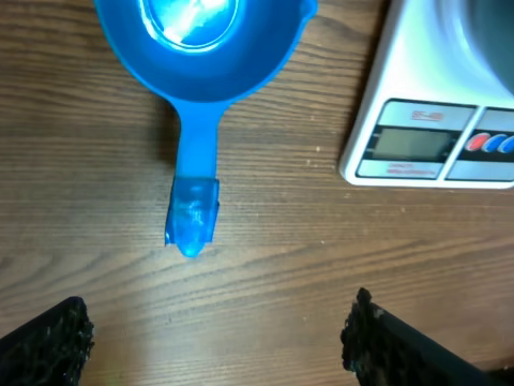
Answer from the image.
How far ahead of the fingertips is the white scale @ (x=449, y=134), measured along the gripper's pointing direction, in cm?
approximately 15.0 cm

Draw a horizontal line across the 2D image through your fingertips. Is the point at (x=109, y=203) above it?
yes

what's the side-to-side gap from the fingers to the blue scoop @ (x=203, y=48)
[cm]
left 1.0 cm

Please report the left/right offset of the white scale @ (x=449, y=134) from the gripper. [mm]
right 148 mm

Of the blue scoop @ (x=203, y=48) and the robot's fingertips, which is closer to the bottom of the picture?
the robot's fingertips

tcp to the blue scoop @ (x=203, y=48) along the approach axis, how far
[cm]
approximately 12.7 cm

